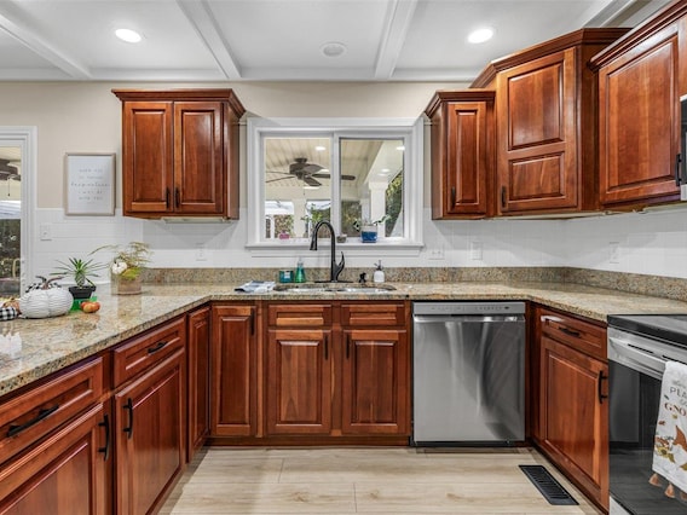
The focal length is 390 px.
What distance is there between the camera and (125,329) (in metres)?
1.37

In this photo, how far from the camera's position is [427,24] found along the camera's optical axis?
2.43m

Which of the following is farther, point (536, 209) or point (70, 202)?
point (70, 202)

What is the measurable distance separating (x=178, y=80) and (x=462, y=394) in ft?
10.00

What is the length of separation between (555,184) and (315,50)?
71.3 inches

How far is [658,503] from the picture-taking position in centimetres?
145

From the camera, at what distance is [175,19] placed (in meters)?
2.34

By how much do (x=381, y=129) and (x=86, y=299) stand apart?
234 cm

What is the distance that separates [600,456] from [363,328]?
128cm

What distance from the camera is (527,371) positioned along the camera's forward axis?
7.84 feet

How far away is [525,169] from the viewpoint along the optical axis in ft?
8.22

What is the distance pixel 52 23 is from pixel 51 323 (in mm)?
2049

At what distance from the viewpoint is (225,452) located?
236 centimetres

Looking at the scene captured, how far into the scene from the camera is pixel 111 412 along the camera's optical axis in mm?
1311

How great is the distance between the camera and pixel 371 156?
326 cm

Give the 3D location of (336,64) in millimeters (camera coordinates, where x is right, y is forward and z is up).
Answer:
(-53, 2941, 1451)

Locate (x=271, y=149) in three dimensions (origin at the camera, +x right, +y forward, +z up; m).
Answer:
(-0.60, 3.20, 0.89)

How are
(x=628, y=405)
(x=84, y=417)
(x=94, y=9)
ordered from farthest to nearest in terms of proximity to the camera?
(x=94, y=9) → (x=628, y=405) → (x=84, y=417)

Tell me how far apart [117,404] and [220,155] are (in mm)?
1803

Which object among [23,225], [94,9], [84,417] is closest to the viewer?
[84,417]

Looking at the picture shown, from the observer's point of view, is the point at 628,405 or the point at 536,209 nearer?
the point at 628,405

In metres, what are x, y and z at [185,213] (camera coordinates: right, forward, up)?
(-1.09, 2.67, 0.31)

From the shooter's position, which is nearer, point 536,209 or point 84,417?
point 84,417
